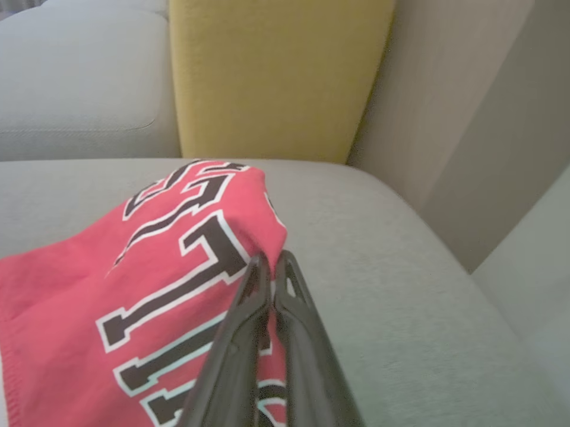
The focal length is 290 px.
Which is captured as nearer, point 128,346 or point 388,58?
point 128,346

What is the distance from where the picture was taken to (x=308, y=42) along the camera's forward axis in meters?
0.405

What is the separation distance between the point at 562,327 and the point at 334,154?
478mm

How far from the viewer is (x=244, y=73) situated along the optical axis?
1.348ft

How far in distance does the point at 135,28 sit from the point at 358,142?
2.696ft

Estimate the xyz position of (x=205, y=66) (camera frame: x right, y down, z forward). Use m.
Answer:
(-0.108, -0.198, 0.403)

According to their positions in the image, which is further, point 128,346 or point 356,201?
point 356,201

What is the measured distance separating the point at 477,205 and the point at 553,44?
22.3cm

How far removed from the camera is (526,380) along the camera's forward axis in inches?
7.55

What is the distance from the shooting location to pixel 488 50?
331 mm

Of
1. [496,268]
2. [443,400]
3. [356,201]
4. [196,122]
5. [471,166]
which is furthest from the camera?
[496,268]

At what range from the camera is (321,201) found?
0.341m

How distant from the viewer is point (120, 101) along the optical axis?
517 millimetres

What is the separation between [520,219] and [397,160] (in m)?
0.269

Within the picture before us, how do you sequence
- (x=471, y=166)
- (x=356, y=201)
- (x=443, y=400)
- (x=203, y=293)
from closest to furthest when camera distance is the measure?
1. (x=203, y=293)
2. (x=443, y=400)
3. (x=356, y=201)
4. (x=471, y=166)

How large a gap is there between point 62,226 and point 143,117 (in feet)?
1.121

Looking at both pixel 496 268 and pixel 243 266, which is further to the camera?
pixel 496 268

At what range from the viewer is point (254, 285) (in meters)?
0.085

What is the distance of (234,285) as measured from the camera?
9.0cm

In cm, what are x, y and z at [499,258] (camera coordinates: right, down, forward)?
(41.4, 8.8, 57.2)

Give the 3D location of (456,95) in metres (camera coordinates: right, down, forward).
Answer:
(0.207, -0.142, 0.371)

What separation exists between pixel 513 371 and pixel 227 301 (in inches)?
8.60

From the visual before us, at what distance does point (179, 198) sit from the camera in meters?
0.112
